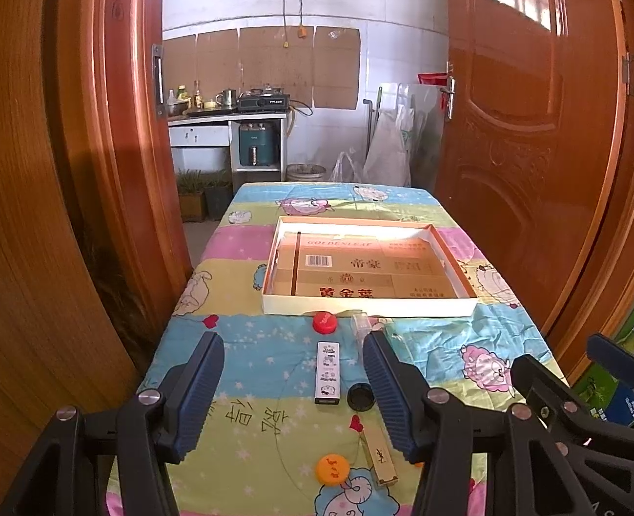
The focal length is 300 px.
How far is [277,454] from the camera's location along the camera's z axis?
0.748ft

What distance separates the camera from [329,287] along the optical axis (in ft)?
1.419

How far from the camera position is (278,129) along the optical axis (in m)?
1.791

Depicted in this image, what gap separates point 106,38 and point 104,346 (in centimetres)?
30.8

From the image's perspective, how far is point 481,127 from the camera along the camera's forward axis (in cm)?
84.5

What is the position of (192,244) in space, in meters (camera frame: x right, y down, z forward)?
(-0.772, -0.087, 1.752)

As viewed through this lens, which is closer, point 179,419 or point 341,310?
point 179,419

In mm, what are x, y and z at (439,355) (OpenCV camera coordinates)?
(150, 118, 331)

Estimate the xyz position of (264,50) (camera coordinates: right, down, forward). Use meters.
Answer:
(-0.354, -1.529, 1.795)

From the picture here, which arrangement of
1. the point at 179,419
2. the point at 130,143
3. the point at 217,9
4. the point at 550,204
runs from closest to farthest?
the point at 179,419 → the point at 130,143 → the point at 550,204 → the point at 217,9

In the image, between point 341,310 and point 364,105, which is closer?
point 341,310

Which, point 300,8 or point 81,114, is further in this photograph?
point 300,8

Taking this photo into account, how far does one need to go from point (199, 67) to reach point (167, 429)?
96.65 inches

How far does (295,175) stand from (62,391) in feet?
6.434

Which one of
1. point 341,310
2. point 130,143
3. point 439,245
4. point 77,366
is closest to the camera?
point 77,366

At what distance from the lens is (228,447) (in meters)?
0.227

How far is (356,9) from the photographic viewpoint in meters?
1.640

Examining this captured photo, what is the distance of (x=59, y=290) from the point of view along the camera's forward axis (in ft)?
0.573

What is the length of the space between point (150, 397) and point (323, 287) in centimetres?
36.7

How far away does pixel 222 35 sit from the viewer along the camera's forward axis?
1.703 m

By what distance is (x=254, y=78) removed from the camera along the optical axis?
190.7 centimetres

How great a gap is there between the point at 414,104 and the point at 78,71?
2.294 m

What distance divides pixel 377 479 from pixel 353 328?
188 millimetres
